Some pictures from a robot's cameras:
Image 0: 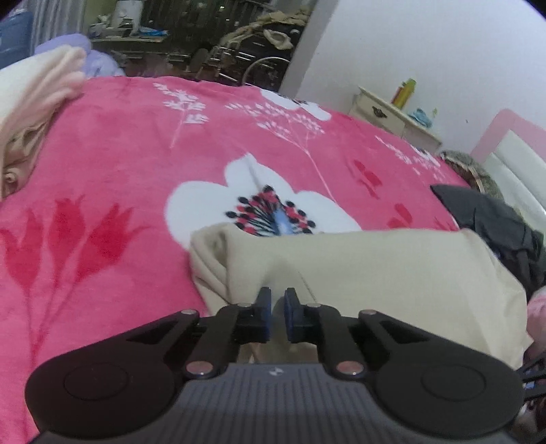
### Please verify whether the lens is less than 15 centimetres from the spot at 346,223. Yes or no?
no

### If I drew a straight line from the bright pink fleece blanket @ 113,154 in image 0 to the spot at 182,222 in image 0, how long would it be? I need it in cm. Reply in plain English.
My estimate is 13.4 centimetres.

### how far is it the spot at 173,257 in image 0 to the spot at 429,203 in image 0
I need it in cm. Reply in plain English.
Best guess: 53.2 centimetres.

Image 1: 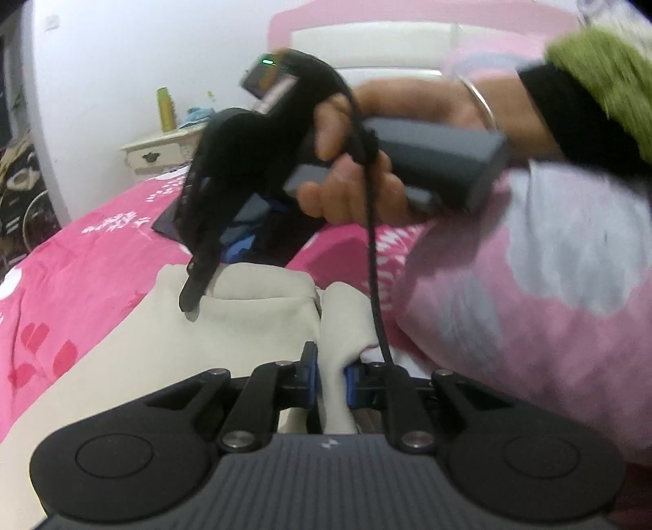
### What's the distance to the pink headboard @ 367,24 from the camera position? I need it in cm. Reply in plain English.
Looks like 80.6 centimetres.

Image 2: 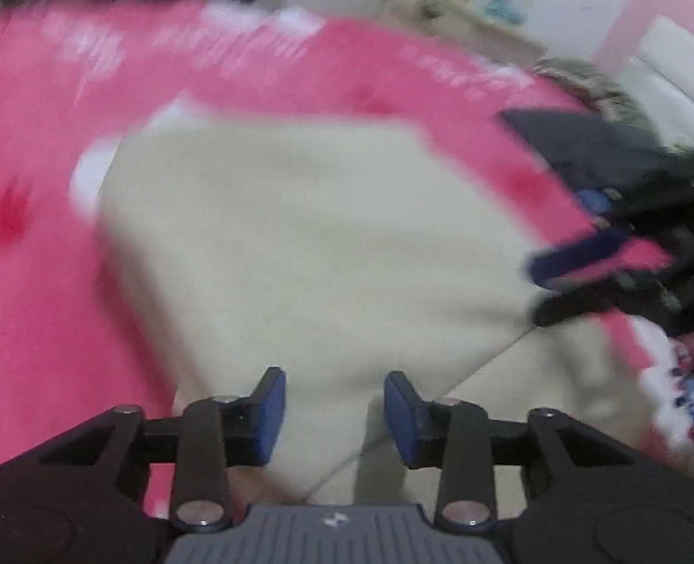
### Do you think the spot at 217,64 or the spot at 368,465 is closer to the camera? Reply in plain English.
The spot at 368,465, I think.

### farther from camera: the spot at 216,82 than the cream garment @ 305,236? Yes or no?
yes

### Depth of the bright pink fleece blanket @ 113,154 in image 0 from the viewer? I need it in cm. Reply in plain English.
23.8 centimetres or so.

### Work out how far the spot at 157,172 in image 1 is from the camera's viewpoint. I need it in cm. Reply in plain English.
124.0 centimetres from the camera.

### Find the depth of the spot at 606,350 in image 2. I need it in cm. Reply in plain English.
I'd estimate 22.2 centimetres.

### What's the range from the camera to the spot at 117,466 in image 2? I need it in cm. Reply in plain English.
Close to 6.7 centimetres.

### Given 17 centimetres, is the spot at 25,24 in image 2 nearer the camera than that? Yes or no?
no

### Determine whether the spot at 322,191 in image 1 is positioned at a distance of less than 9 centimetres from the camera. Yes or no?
no

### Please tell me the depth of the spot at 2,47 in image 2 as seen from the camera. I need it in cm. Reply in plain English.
It's 35.8 centimetres away.

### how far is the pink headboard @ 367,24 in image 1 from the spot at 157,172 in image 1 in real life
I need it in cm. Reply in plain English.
Just about 113.5 centimetres.

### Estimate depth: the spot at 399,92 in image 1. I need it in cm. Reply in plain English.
13.6 centimetres, roughly.

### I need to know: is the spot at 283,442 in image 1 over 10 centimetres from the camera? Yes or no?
no

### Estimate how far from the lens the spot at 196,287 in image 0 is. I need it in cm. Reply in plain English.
17.5 centimetres, roughly.

